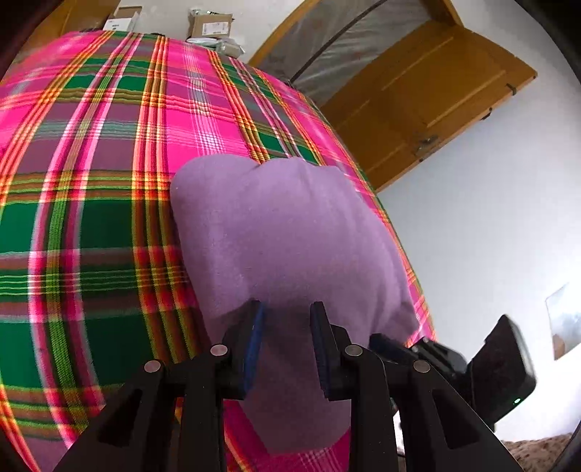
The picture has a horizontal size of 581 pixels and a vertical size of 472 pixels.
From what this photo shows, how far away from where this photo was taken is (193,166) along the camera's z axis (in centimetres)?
12.6

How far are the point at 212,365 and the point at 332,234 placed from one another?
4.62 inches

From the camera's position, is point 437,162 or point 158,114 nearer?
point 158,114

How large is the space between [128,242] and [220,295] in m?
0.066

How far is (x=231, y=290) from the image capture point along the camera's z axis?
0.364 ft

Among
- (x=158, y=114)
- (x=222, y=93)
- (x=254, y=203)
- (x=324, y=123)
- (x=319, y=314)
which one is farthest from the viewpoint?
(x=324, y=123)

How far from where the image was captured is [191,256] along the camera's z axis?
0.113 meters

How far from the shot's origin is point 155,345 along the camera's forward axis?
94 millimetres

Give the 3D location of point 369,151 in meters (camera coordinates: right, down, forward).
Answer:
(0.505, -0.618, 1.251)

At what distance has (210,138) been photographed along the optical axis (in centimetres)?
19.5

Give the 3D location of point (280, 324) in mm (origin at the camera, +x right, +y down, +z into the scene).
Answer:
(-4, 42, 122)

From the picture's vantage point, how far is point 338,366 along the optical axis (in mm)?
72

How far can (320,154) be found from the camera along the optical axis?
14.03 inches

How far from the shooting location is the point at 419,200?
118.9cm

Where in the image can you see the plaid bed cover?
[90,217]

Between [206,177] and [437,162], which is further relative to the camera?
[437,162]

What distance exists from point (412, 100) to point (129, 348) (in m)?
1.575

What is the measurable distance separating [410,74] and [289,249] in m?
1.672
